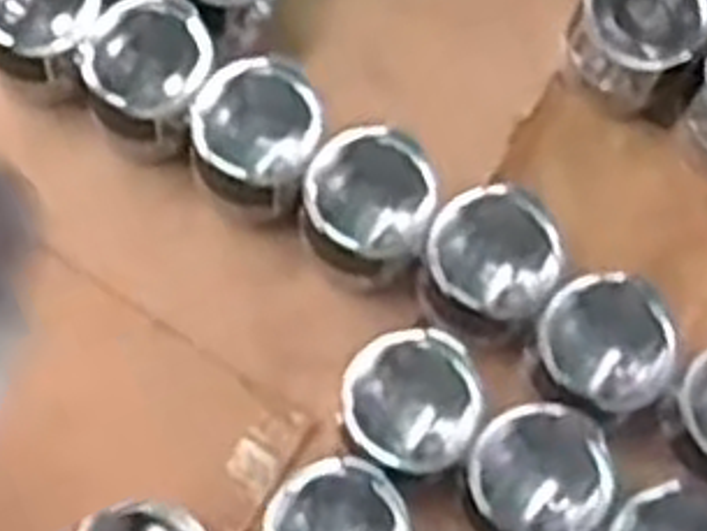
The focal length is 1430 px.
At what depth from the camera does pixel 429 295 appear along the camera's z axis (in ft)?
3.006

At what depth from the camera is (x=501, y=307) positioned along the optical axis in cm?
88.8

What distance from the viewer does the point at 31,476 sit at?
2.958 feet

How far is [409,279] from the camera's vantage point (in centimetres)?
91.9

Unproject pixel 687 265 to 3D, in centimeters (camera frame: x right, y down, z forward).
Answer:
(21.8, 0.0, 97.0)

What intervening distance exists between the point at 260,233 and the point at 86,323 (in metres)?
0.127

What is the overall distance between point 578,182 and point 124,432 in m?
0.344

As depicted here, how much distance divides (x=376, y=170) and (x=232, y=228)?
102 mm

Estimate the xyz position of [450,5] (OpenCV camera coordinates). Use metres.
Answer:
(0.069, -0.187, 1.041)

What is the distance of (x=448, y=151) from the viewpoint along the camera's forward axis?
1.020 meters

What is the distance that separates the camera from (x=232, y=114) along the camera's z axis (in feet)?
3.021

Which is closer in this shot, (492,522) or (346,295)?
(492,522)

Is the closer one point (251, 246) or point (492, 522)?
point (492, 522)

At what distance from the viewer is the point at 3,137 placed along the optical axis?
37.75 inches

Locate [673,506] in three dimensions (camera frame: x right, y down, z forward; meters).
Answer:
(0.188, 0.143, 0.873)

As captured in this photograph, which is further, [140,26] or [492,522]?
[140,26]

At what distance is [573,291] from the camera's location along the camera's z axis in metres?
0.879

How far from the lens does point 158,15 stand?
92.4 cm

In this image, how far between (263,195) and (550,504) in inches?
10.29

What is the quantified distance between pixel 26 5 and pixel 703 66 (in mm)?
439

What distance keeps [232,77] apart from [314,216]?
0.109 meters
